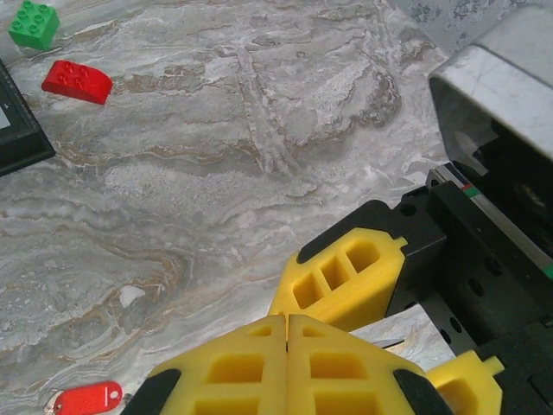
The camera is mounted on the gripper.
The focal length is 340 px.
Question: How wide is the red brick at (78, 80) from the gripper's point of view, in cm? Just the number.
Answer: 3.7

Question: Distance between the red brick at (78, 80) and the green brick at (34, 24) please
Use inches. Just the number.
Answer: 3.3

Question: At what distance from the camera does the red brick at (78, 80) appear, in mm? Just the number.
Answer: 355

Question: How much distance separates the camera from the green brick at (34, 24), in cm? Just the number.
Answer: 36.6

